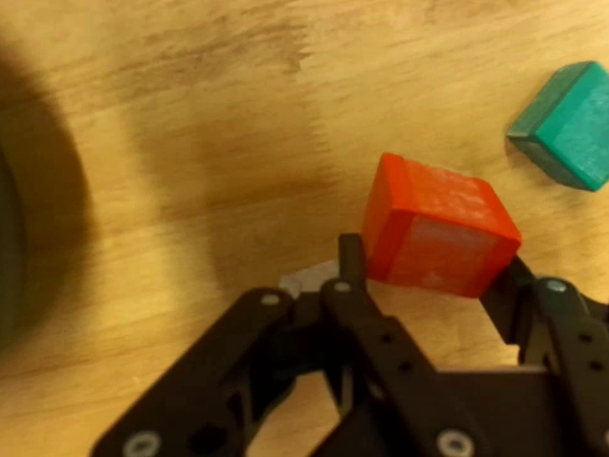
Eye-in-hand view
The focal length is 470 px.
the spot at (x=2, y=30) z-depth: 0.18 meters
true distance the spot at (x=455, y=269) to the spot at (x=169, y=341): 0.13 meters
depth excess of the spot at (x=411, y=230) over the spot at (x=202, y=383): 0.05 meters
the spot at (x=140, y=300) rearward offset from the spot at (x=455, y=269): 0.06 meters
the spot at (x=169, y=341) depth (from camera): 0.21 meters
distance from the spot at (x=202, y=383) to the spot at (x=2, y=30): 0.17 meters
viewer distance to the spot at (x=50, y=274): 0.20 meters
